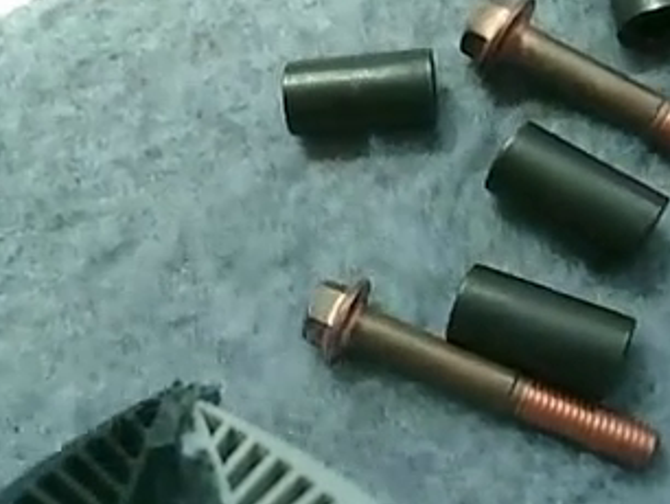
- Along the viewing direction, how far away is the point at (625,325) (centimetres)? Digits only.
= 19.8
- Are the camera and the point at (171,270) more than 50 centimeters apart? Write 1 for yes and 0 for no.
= 0
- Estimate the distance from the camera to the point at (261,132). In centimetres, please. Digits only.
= 24.0
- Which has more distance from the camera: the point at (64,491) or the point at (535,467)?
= point at (535,467)
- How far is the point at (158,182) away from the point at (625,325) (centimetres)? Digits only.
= 11.2
